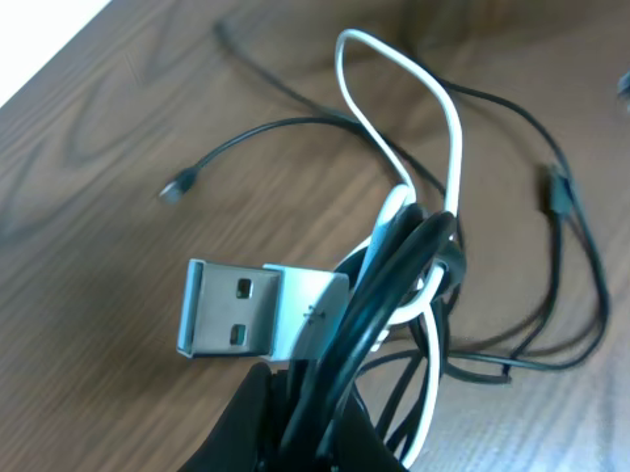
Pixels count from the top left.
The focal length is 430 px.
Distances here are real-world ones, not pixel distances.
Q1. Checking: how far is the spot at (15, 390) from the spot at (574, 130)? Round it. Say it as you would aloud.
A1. Eighteen inches

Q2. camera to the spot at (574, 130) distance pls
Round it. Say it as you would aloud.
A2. Fourteen inches

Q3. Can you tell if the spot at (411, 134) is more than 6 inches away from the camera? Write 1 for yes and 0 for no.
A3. 1

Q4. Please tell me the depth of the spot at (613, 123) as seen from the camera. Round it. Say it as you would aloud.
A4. Fourteen inches

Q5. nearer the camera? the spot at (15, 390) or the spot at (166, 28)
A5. The spot at (15, 390)

